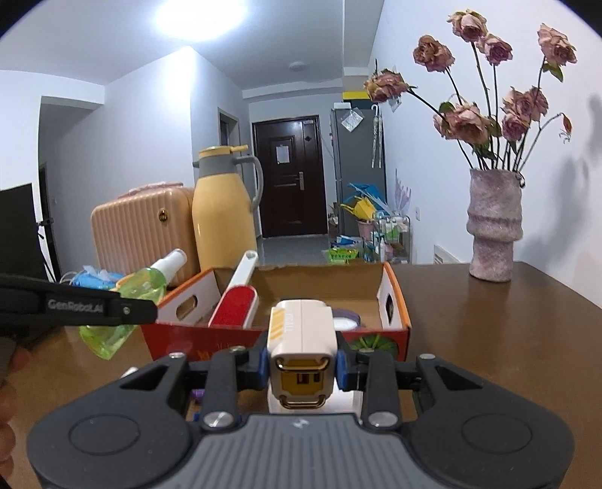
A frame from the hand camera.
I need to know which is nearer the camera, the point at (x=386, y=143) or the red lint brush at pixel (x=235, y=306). red lint brush at pixel (x=235, y=306)
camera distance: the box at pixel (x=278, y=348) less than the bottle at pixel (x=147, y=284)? yep
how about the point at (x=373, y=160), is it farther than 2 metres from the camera yep
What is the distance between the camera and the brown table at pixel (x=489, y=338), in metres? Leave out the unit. 0.326
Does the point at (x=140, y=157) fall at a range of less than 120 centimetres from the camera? nope
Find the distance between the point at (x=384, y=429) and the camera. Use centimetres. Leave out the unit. 5.4
